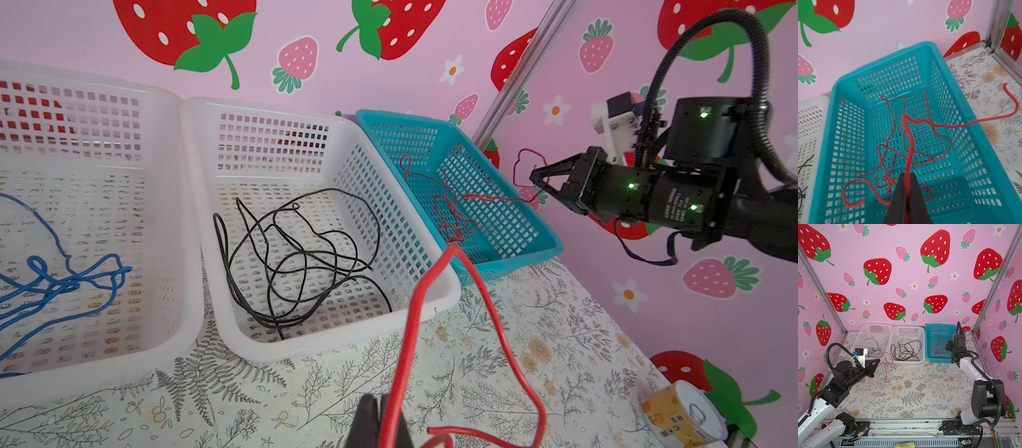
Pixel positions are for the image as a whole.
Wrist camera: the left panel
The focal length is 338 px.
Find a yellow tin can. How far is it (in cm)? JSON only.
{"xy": [686, 416], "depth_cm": 46.5}
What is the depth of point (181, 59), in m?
0.478
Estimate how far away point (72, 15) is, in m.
0.395
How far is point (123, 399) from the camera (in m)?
0.294
